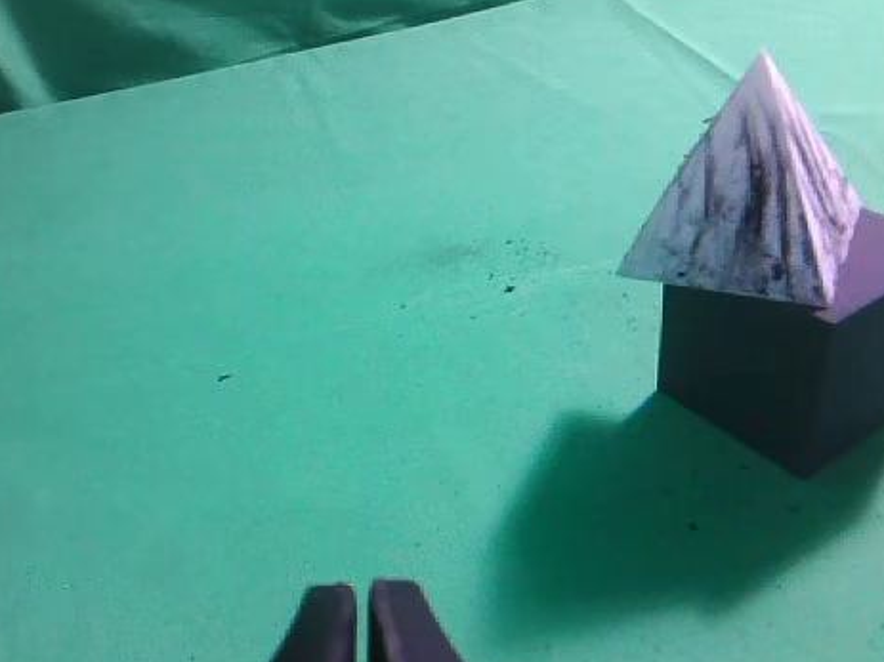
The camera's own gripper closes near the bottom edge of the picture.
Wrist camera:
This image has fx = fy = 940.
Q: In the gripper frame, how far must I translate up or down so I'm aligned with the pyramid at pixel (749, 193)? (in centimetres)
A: up 3.2 centimetres
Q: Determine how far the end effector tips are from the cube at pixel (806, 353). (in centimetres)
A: 20.9 centimetres
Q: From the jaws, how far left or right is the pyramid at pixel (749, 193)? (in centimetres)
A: right 11.5 centimetres
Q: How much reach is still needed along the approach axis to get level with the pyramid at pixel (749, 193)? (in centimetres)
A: 18.4 centimetres
